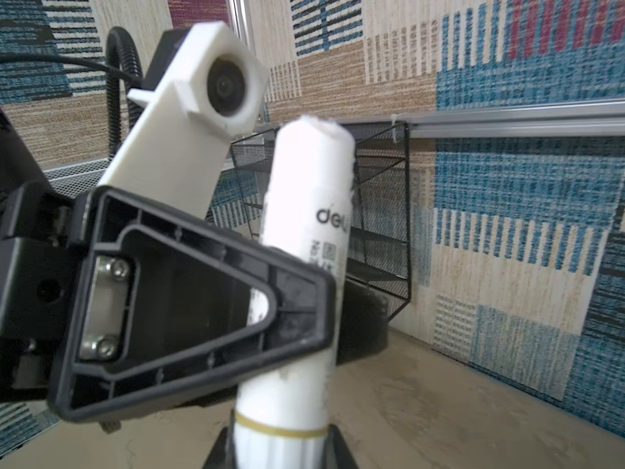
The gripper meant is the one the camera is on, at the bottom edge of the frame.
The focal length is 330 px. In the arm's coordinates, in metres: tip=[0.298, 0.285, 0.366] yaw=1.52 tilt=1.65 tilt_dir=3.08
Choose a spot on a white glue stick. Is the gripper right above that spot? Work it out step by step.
White glue stick: at (282, 412)
Going straight down, the gripper lands at: (275, 449)
Offset right in the image ≈ 0.005 m
Offset up in the image ≈ -0.010 m (measured in the arm's xy plane; from this camera angle, the point appears above the landing spot)
Image right, in the arm's axes = (cos(yaw), sin(yaw)) = (cos(1.52), sin(1.52)) = (0.051, 0.999)
Image up, in the arm's axes = (-sin(yaw), cos(yaw)) = (-0.999, 0.051)
Move = offset right × image right + offset up × image up = 0.005 × (0.051, 0.999) + (-0.010) × (-0.999, 0.051) = (0.010, 0.004) m
New position = tip + move = (0.298, 0.285) + (0.010, 0.004) = (0.308, 0.289) m
Distance to move = √(0.010² + 0.004²) = 0.011 m
Lined up (within 0.02 m)? 0.011 < 0.02, so yes
